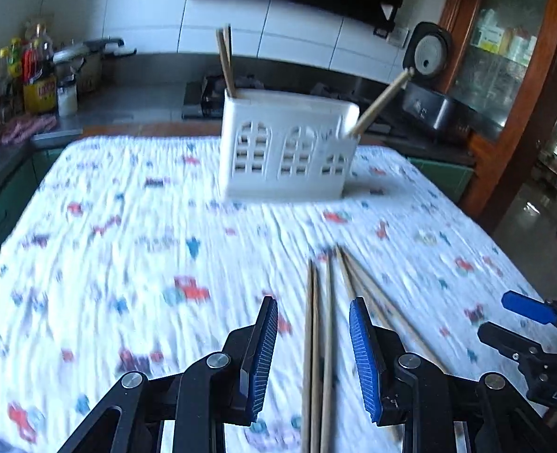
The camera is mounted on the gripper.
Need the farther of the point at (x=361, y=31) and the point at (x=98, y=375) from the camera.
The point at (x=361, y=31).
What is the depth value of the point at (x=279, y=50)?
104.4 cm.
Looking at this photo, what's the depth of the point at (x=416, y=94)?
98.9 cm.
I'd like the distance from the camera to the point at (x=446, y=14).
97.3 cm.
From the camera, how far is the point at (x=251, y=191)?
39.7 cm.
What is the depth value of the point at (x=443, y=366)?
23.3 cm.
Work out how far the point at (x=443, y=366) is from the point at (x=416, y=94).
109.1 cm.
